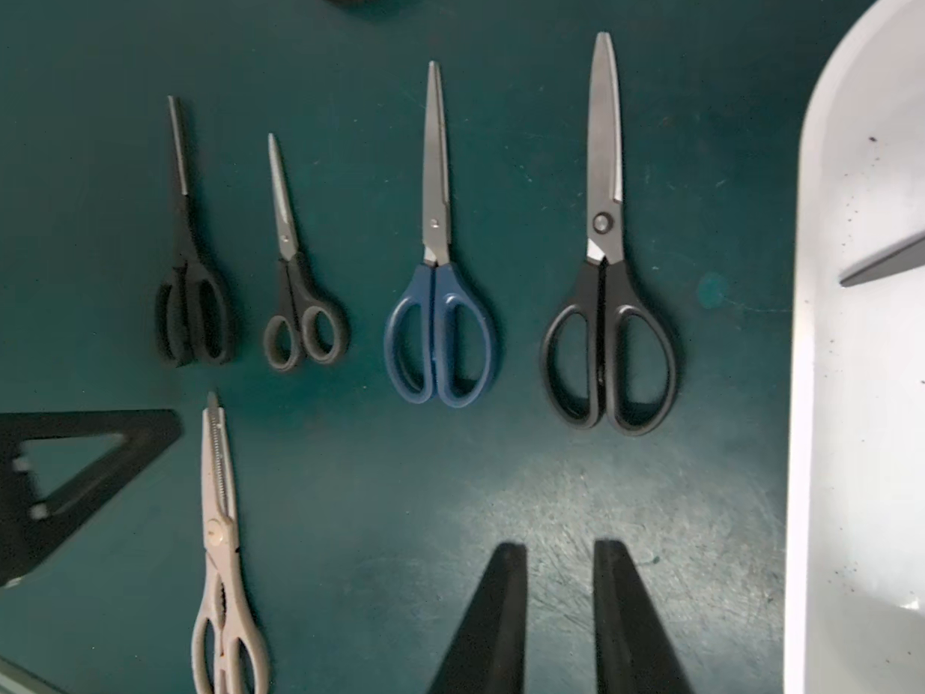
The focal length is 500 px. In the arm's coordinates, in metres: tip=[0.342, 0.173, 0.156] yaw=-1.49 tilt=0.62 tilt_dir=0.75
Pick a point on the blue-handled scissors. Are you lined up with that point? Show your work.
Blue-handled scissors: pixel (434, 294)
Spot straight below the gripper: (670, 419)
Gap right in the image ≈ -0.123 m
Gap up in the image ≈ 0.052 m
Image right, in the arm's axes = (cos(yaw), sin(yaw)) = (cos(-1.49), sin(-1.49)) = (0.081, -0.997)
Image up, in the arm's axes = (-sin(yaw), cos(yaw)) = (0.997, 0.081)
Move = gap right · image right + gap up · image up = -0.123 · (0.081, -0.997) + 0.052 · (0.997, 0.081) = (0.042, 0.127) m
New position = tip + move = (0.342, 0.173) + (0.042, 0.127) = (0.384, 0.300) m
Length of the move = √(0.042² + 0.127²) = 0.134 m
Lined up (within 0.02 m)? 0.134 ≥ 0.02, so no
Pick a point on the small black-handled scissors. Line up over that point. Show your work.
Small black-handled scissors: pixel (194, 309)
Spot straight below the gripper: (670, 419)
Gap right in the image ≈ -0.319 m
Gap up in the image ≈ 0.042 m
Image right, in the arm's axes = (cos(yaw), sin(yaw)) = (cos(-1.49), sin(-1.49)) = (0.081, -0.997)
Image up, in the arm's axes = (-sin(yaw), cos(yaw)) = (0.997, 0.081)
Move = gap right · image right + gap up · image up = -0.319 · (0.081, -0.997) + 0.042 · (0.997, 0.081) = (0.016, 0.321) m
New position = tip + move = (0.342, 0.173) + (0.016, 0.321) = (0.358, 0.494) m
Length of the move = √(0.016² + 0.321²) = 0.321 m
Lined up already (within 0.02 m)? 0.321 ≥ 0.02, so no
